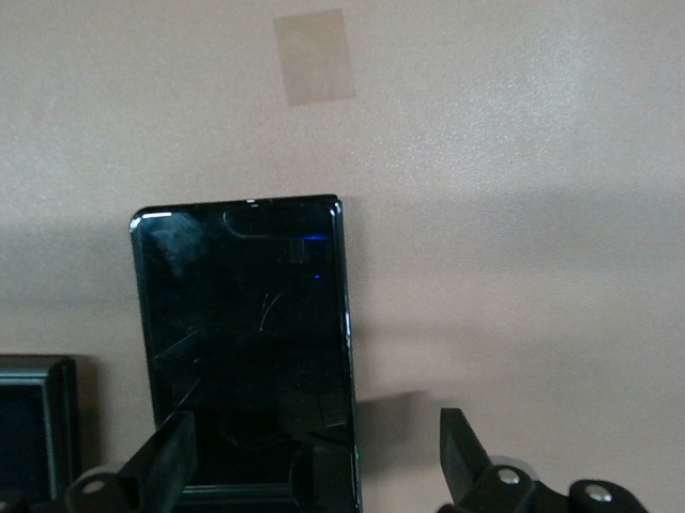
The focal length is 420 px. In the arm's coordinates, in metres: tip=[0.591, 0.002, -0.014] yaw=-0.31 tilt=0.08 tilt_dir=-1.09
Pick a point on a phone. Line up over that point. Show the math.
Phone: at (243, 285)
Spot straight below the gripper: (319, 417)
Offset right in the image ≈ -0.023 m
Offset up in the image ≈ 0.058 m
Image right, in the arm's axes = (cos(yaw), sin(yaw)) = (cos(-0.31), sin(-0.31)) = (0.952, -0.305)
Image up, in the arm's axes = (-sin(yaw), cos(yaw)) = (0.305, 0.952)
Move = offset right * image right + offset up * image up = -0.023 * (0.952, -0.305) + 0.058 * (0.305, 0.952) = (-0.004, 0.062) m
Goal = tip + move = (0.591, 0.002) + (-0.004, 0.062) = (0.587, 0.064) m
Length of the move = sqrt((-0.004)^2 + 0.062^2) = 0.062 m
Lined up to begin with (within 0.02 m)? 0.062 >= 0.02, so no
